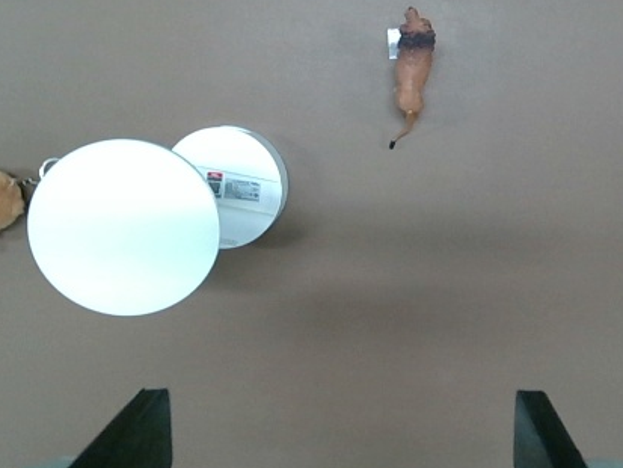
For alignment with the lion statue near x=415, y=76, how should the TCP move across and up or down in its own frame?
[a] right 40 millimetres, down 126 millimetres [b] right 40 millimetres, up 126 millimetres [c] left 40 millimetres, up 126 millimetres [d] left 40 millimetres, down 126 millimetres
b
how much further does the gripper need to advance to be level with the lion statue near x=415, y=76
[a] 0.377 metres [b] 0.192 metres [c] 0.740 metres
a
